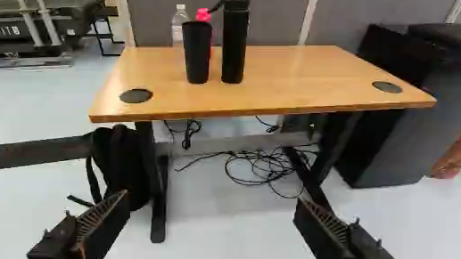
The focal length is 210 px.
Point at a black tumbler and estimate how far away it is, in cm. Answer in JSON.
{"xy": [196, 54], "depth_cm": 63.1}
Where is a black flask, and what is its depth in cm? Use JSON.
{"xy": [234, 40], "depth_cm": 61.5}
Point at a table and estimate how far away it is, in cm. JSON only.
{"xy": [292, 73], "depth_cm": 78.8}
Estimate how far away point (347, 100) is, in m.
0.641
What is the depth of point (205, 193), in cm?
120.5
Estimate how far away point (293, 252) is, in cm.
95.8
